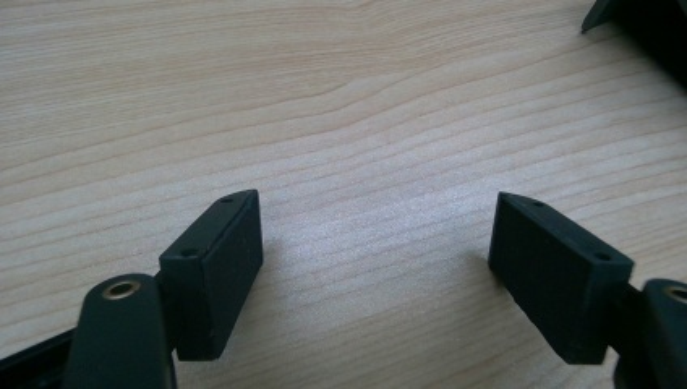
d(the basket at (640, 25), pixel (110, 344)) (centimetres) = 23
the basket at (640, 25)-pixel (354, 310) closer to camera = pixel (354, 310)
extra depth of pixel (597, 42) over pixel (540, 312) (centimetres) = 8
